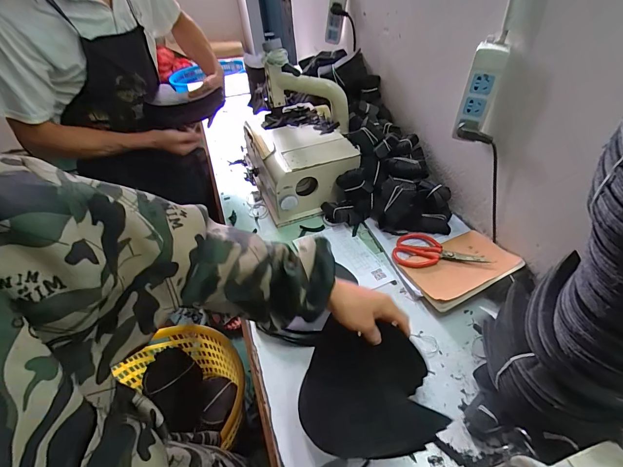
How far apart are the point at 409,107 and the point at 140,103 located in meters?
0.769

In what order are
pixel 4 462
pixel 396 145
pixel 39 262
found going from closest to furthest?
pixel 4 462 < pixel 39 262 < pixel 396 145

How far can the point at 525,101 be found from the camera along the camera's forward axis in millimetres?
561

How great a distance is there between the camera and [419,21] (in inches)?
31.30

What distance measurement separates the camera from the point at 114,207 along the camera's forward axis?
0.280 metres

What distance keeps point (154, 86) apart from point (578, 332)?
0.947 metres

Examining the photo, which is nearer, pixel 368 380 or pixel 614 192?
pixel 614 192

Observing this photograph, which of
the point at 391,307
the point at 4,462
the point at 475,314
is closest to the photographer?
the point at 4,462

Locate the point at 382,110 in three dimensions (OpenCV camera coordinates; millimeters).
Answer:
(211, -365, 987)

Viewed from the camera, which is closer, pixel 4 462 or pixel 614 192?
pixel 4 462

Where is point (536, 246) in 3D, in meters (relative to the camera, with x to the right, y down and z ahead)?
(0.423, 0.024, 0.622)

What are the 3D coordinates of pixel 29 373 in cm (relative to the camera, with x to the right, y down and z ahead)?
(-17.8, 8.8, 21.0)

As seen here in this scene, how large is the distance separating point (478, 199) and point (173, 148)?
729mm

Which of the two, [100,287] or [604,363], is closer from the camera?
[100,287]

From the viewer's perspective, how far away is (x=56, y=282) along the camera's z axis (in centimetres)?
25.0

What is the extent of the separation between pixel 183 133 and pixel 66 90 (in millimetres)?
240

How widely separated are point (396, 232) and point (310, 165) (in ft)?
0.838

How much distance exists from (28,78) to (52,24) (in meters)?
0.113

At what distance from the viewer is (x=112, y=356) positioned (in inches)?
13.55

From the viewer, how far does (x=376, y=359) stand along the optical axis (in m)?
0.466

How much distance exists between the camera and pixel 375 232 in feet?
2.617

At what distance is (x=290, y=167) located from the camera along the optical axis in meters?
0.766

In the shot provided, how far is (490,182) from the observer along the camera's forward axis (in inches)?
26.58
